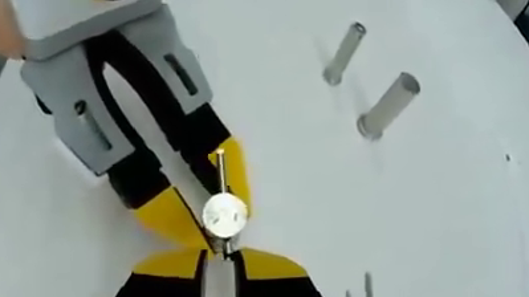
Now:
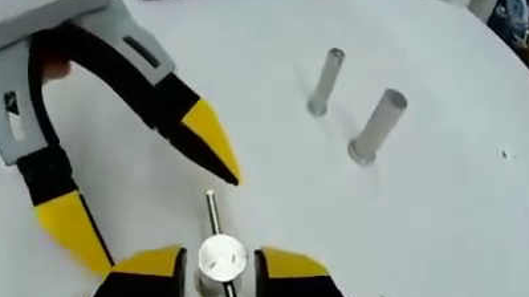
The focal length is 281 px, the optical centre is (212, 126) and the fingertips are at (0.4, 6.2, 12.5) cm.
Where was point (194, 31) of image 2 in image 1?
out of view
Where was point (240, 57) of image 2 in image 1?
[263, 18]
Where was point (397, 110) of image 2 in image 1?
[409, 94]
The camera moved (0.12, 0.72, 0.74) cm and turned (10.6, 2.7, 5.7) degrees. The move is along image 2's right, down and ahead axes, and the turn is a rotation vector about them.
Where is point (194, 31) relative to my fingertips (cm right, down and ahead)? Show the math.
Same point in image 1: out of view, so can't triangulate
Depth by eye ≈ 32.7 cm
Right of the camera ≈ -2.2 cm
Down from the camera ≈ -11.6 cm
Offset = (right, down, depth) - fingertips = (-2.2, -11.6, 32.7) - (0.4, 6.2, 12.5) = (-2.6, -17.8, 20.2) cm
Between the fingers? no
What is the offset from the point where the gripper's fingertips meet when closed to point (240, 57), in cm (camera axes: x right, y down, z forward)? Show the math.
Same point in image 1: (263, 18)
Lens distortion: too large to triangulate
Depth by eye ≈ 29.2 cm
Right of the camera ≈ 3.0 cm
Down from the camera ≈ -7.3 cm
Offset = (right, down, depth) - fingertips = (3.0, -7.3, 29.2) - (0.4, 6.2, 12.5) = (2.6, -13.5, 16.7) cm
Between the fingers? no
